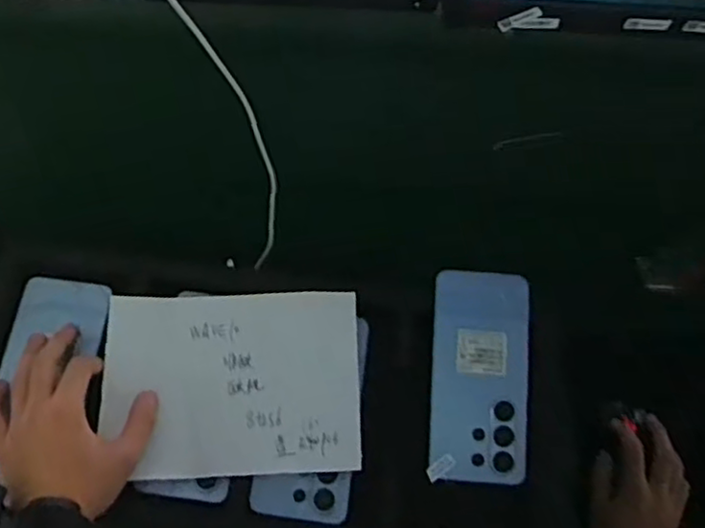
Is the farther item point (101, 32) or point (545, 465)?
point (545, 465)

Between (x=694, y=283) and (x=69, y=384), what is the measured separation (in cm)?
68.0

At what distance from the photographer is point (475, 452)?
535mm

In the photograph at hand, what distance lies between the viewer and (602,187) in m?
0.816

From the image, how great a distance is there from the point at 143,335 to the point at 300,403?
0.478ft

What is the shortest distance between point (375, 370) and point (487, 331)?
97mm

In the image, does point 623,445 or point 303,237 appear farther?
point 623,445

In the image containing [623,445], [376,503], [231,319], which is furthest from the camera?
[623,445]

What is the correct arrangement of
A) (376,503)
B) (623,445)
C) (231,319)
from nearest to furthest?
(376,503) → (231,319) → (623,445)

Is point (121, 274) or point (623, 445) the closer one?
point (121, 274)

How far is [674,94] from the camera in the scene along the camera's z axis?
70.9 cm

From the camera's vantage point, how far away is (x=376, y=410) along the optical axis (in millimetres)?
543

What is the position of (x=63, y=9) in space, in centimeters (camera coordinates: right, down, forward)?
(-23.7, -20.9, 54.9)

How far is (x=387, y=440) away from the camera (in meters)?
0.535

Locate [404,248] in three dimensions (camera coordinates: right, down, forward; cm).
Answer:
(4.4, -1.3, 58.5)

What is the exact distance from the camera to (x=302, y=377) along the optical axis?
549 mm

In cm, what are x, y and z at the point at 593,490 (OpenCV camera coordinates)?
(24.5, 23.1, 70.6)

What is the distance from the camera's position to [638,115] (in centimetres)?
74.8

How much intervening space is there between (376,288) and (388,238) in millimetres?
45

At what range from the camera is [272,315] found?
569 millimetres

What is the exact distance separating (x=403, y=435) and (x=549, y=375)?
274 millimetres

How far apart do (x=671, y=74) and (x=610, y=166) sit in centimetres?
13.7

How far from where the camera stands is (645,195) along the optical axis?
31.92 inches
